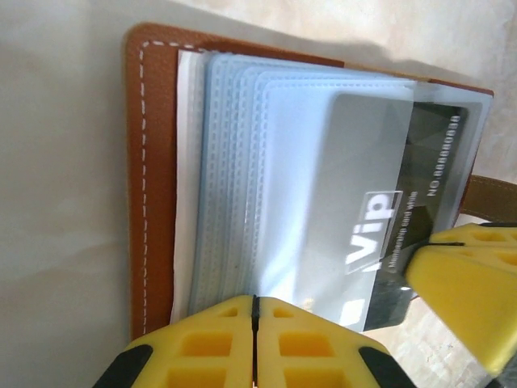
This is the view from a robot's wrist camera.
In the end effector's own frame, reaching the brown card holder at pixel [153, 44] takes a move of 2 cm left, 7 cm up and 1 cm back.
To land the fingertips on the small strap at pixel [490, 198], translate the gripper 11 cm right, 1 cm up and 6 cm forward.
